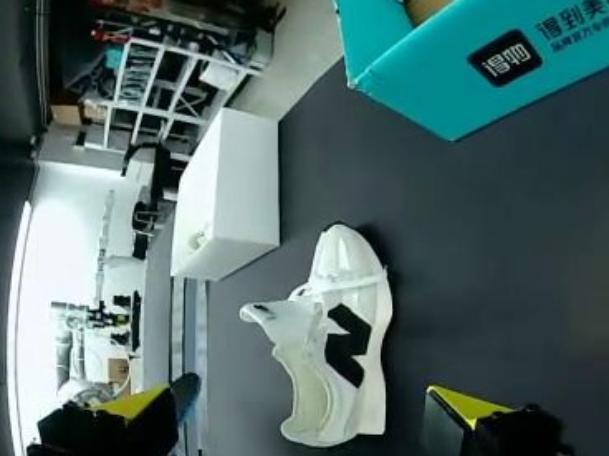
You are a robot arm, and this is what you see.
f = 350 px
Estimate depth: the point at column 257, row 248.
Its depth is about 694 mm.
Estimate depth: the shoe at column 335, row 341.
Its depth is about 383 mm.
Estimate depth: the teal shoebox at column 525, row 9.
Its depth is about 183 mm.
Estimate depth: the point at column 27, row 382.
Its depth is about 3247 mm.
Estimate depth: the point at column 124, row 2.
Its depth is about 2459 mm.
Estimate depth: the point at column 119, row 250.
Its depth is about 4243 mm.
